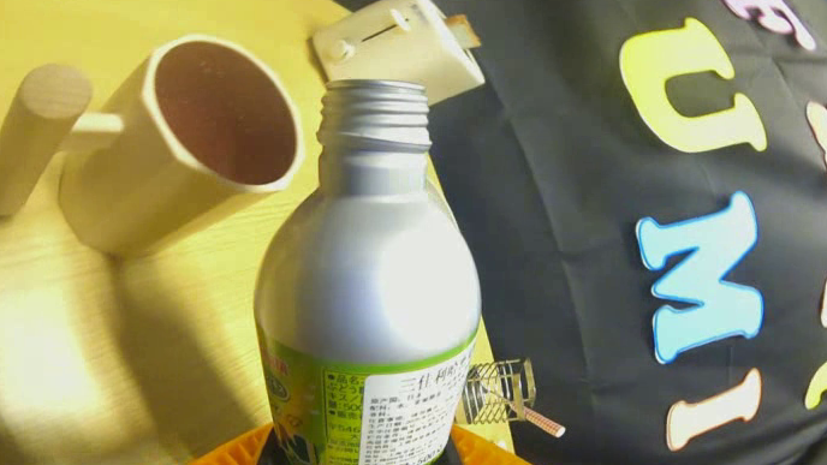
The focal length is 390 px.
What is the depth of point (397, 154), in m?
0.084
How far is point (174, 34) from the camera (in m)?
0.283
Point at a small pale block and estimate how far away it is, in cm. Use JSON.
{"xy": [399, 42], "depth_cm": 37.2}
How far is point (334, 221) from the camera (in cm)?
8.6
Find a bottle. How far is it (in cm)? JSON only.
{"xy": [366, 309], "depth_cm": 8.1}
